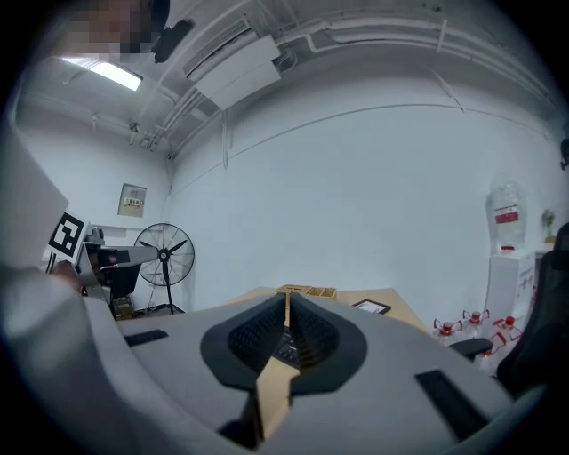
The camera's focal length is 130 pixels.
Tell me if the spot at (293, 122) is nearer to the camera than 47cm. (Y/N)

N.

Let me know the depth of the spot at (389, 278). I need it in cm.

68.6cm.

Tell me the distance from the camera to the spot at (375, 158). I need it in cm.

77.8cm.

